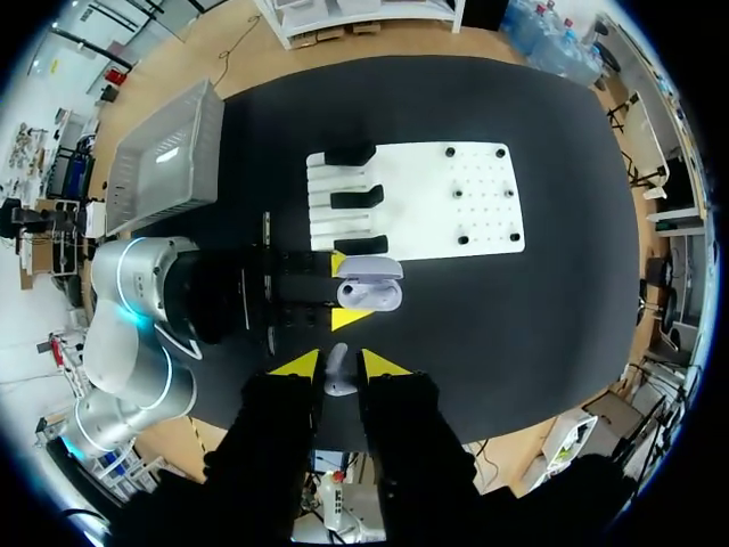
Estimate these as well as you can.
[INFO] viewer distance to the case at pixel (374, 285): 181 millimetres.
[INFO] lens-to-spot at (443, 315) distance: 298 millimetres.
[INFO] distance from camera to the spot at (514, 288): 278 millimetres.
[INFO] Euclidean the spot at (514, 288)–the case at pixel (374, 285): 232 millimetres.
